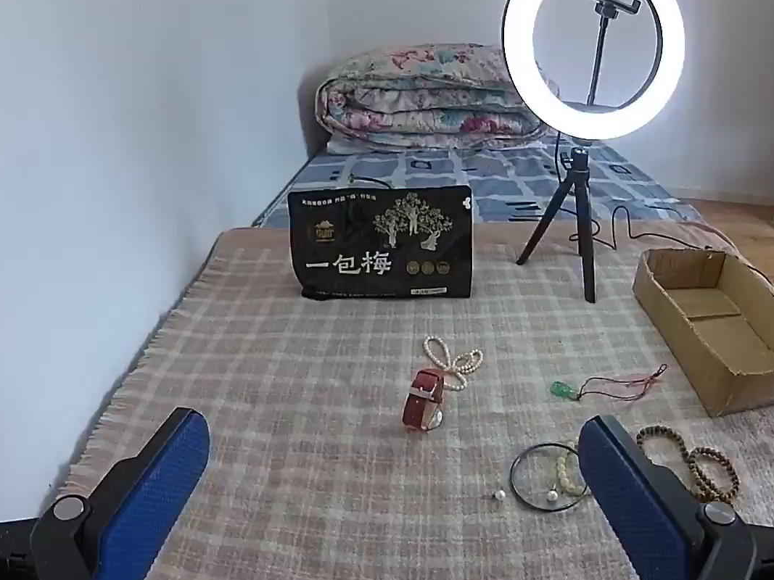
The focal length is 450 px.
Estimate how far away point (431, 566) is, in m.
0.283
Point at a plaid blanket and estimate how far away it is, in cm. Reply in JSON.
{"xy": [341, 552], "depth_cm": 29.8}
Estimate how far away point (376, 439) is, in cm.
39.3
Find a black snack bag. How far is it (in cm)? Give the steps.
Location: (357, 244)
Edge pixels: (290, 243), (471, 241)
Span in pixels = sqrt((471 - 290)^2 + (243 - 241)^2) = 181 px
Real span ≈ 23.5 cm
Depth = focal length * real span / span in pixels = 450 * 23.5 / 181 = 58.4 cm
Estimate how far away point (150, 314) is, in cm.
55.8
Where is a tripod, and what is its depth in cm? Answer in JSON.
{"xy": [574, 182], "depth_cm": 55.3}
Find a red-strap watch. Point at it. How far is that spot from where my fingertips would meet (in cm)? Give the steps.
Where the fingertips would meet: pixel (387, 404), depth ≈ 13.1 cm
Red-strap watch: pixel (421, 411), depth ≈ 37.5 cm
Ahead = object depth - fingertip depth = 37.5 - 13.1 = 24.4 cm
Right of the fingertips ≈ 2.9 cm
Down from the fingertips ≈ 7.2 cm
Total distance = sqrt(ahead^2 + right^2 + down^2) = sqrt(24.4^2 + 2.9^2 + 7.2^2) = 25.6 cm
